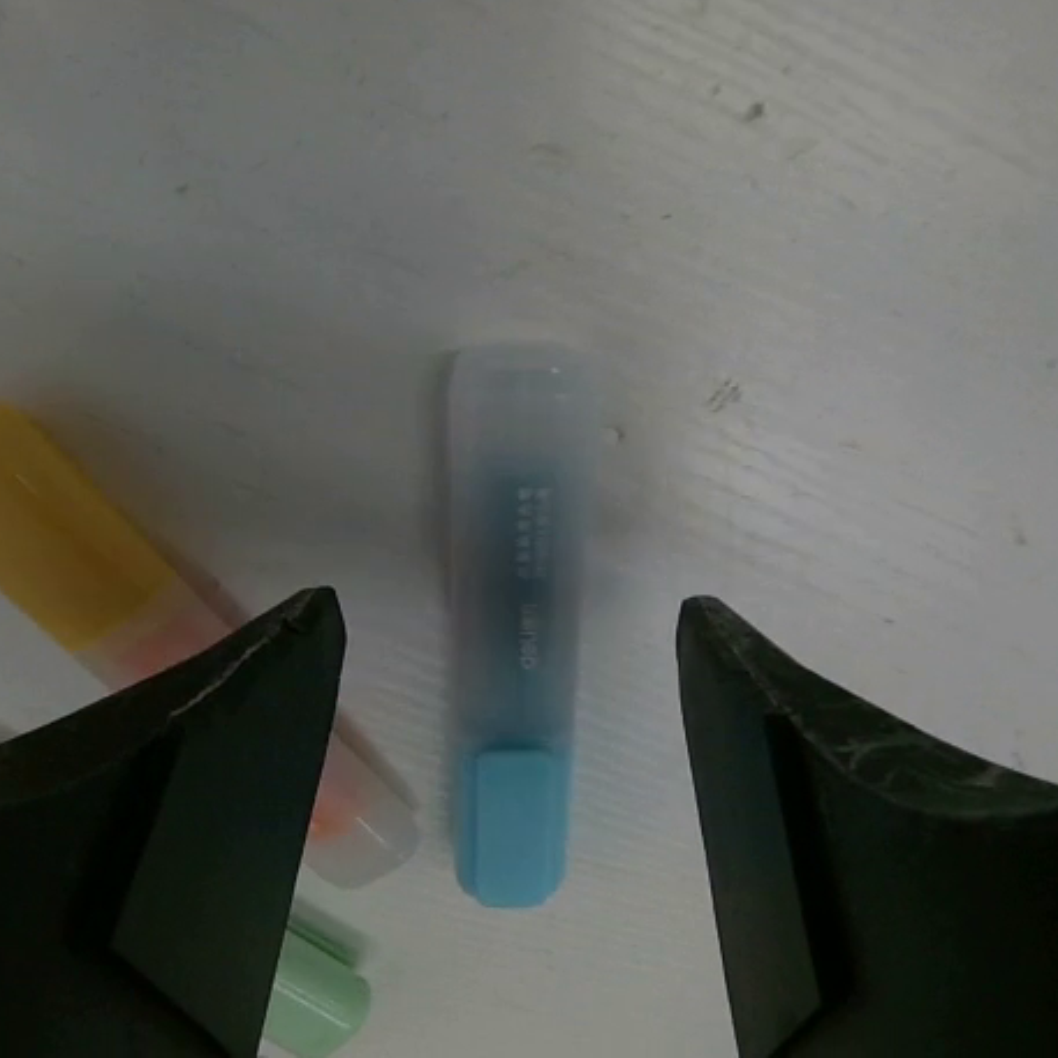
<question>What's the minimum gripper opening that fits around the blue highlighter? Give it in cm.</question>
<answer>2.3cm.</answer>
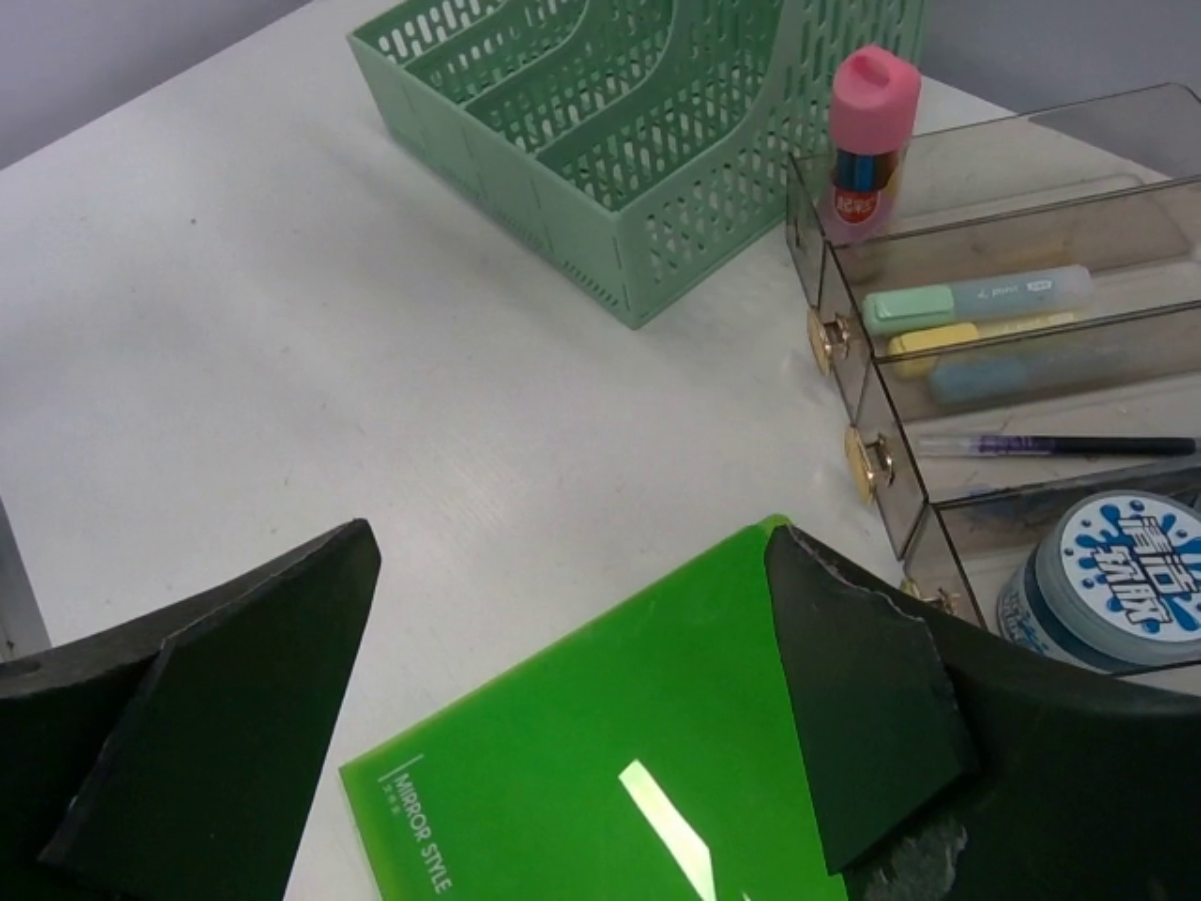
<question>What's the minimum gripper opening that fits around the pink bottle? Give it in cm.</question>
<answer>3.7cm.</answer>
